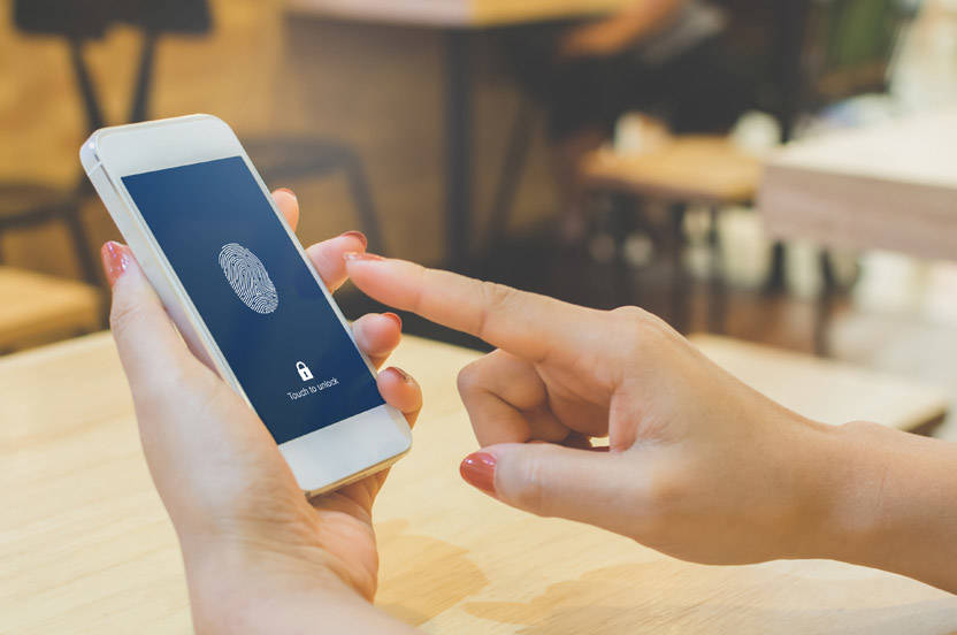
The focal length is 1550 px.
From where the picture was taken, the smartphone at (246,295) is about 0.439 m away.
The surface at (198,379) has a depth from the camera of 0.396 m.
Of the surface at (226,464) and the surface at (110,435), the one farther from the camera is the surface at (110,435).
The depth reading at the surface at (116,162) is 0.442 m.
